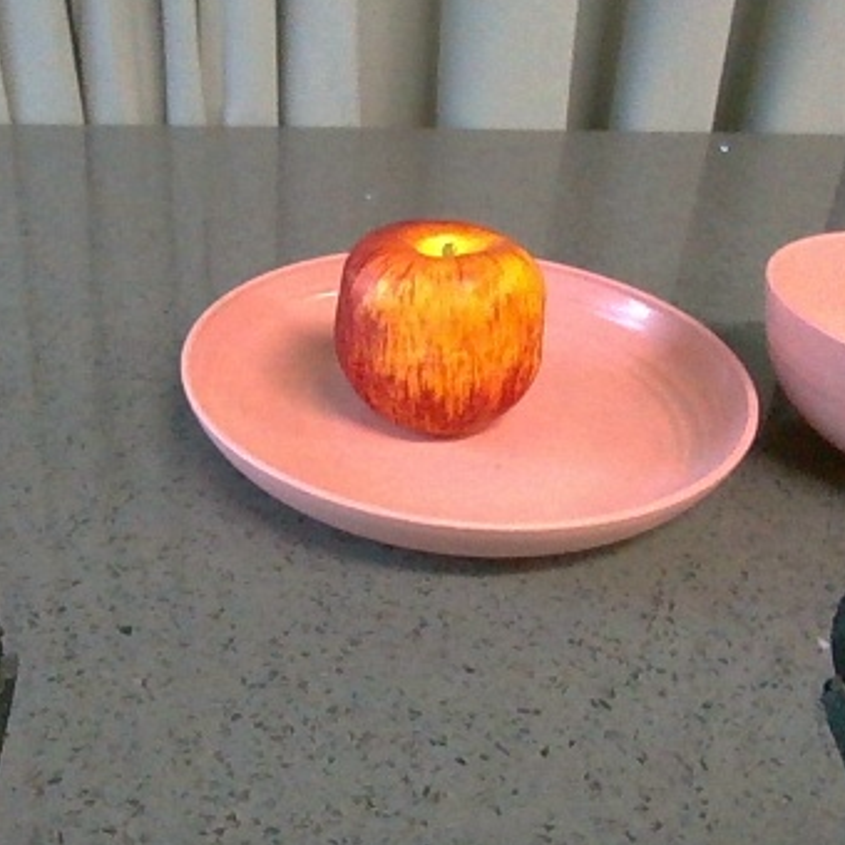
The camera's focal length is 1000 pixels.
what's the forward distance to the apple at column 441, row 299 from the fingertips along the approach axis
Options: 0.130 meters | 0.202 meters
0.202 meters
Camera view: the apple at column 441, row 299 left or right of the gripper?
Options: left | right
right
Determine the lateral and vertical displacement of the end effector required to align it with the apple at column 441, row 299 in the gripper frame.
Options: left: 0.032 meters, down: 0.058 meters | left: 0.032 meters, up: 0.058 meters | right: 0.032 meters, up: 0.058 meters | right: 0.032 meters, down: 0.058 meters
right: 0.032 meters, down: 0.058 meters
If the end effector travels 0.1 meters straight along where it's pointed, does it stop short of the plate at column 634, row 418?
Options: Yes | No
Yes
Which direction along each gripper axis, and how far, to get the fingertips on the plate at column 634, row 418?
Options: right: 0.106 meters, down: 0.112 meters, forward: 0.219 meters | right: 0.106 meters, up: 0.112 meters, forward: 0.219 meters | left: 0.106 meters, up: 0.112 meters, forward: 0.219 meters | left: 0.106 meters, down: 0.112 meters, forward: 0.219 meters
right: 0.106 meters, down: 0.112 meters, forward: 0.219 meters
